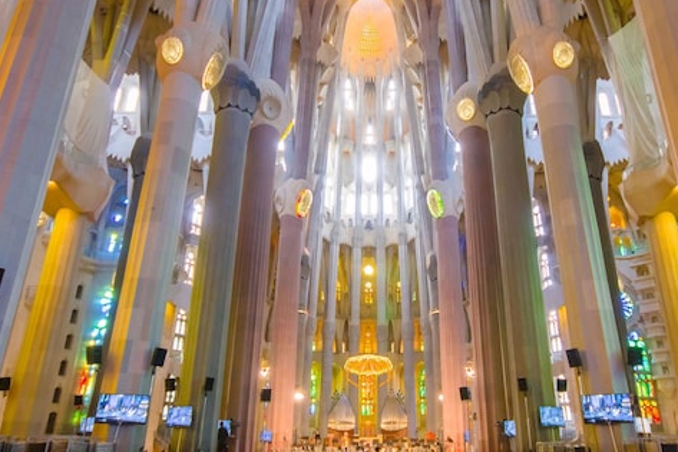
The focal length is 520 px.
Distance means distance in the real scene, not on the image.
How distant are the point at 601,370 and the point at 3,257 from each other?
45.8ft

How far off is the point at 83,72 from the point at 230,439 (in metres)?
15.0

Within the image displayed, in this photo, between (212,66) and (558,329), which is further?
(558,329)

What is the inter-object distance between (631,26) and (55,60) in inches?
702

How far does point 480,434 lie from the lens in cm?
2204

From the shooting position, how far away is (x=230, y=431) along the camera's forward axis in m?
21.1

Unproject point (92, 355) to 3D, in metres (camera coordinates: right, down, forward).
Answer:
(-11.13, 5.91, 24.32)

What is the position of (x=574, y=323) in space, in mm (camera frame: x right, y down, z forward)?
(6871, 2843, 14613)

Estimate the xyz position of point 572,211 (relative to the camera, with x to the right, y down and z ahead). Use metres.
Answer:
(7.16, -0.43, 15.40)

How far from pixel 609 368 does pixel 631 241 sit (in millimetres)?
19989

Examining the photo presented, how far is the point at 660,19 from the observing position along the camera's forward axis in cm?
1013

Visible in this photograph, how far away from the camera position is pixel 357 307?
45077 millimetres

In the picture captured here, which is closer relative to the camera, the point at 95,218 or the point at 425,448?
the point at 95,218

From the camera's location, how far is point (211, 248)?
71.4ft

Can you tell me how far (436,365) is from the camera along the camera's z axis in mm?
38763

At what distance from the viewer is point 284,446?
93.3 ft

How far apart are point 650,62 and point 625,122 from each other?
8.24 m

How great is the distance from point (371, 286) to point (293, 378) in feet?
55.8

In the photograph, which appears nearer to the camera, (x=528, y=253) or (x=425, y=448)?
(x=528, y=253)

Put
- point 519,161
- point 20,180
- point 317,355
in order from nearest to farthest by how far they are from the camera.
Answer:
1. point 20,180
2. point 519,161
3. point 317,355

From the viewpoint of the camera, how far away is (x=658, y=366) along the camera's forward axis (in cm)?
2628

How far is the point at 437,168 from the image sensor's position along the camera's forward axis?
33921mm

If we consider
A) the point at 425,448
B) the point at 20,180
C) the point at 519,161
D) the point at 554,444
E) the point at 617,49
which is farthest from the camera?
the point at 425,448
